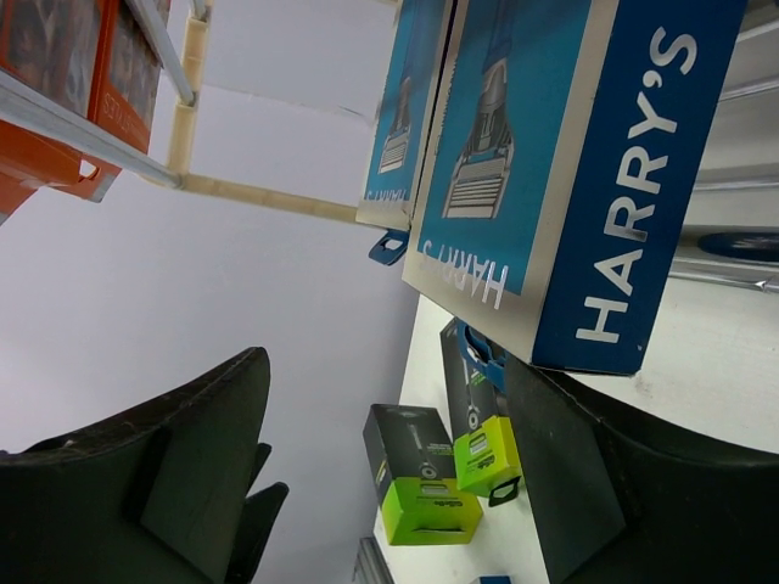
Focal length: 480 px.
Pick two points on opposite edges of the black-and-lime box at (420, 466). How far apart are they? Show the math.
True size ≈ 18.1 cm
Endpoints: (406, 406), (438, 544)
Size in pixels = √((438 - 406)² + (544 - 406)²) = 142 px
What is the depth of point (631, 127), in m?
0.110
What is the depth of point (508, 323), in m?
0.130
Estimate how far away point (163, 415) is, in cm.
8.9
